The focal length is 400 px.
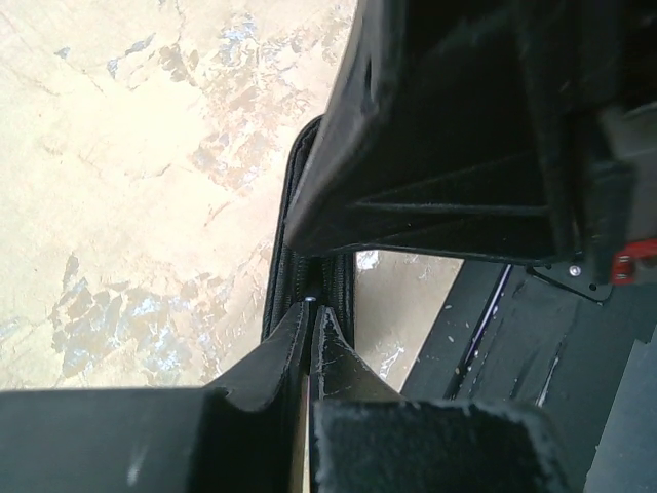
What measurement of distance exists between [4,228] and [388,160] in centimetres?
47.6

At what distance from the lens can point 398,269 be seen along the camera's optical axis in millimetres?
372

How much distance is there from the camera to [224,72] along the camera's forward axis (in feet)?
1.490

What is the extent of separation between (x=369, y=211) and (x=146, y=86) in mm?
450

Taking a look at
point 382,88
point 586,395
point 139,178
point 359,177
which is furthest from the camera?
point 139,178

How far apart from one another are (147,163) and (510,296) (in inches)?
15.21

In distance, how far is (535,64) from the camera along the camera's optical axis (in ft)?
0.162

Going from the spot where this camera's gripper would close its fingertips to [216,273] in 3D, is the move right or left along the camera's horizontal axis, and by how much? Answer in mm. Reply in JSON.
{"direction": "left", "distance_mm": 105}

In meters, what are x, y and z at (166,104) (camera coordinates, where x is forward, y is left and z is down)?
(0.444, 0.188, -0.163)

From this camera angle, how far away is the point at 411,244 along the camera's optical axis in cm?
11.5

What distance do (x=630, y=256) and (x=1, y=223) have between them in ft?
1.711

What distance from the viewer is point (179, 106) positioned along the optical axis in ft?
1.452

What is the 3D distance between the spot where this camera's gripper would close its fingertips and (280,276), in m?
0.020

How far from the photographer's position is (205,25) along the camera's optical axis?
478 mm

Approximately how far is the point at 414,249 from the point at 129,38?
519 mm

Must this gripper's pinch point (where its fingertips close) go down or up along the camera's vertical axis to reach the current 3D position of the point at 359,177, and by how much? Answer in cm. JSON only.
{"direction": "up", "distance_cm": 4.1}

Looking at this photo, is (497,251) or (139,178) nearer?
(497,251)

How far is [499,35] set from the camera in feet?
0.169

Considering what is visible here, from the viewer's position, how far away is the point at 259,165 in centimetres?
41.4

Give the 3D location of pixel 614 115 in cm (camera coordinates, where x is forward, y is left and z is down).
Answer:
(5.5, -3.9, -1.9)

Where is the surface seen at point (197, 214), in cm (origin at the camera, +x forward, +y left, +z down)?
(40.0, 13.8, -3.6)

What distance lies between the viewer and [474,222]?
0.344ft

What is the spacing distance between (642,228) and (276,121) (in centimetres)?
40.3

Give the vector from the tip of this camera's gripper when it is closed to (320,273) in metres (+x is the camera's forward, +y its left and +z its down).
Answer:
(0.007, -0.003, -0.015)

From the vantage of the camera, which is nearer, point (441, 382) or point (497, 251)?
point (497, 251)

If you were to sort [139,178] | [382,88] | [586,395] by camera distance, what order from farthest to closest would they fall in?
[139,178], [586,395], [382,88]

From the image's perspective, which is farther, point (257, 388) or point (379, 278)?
point (379, 278)
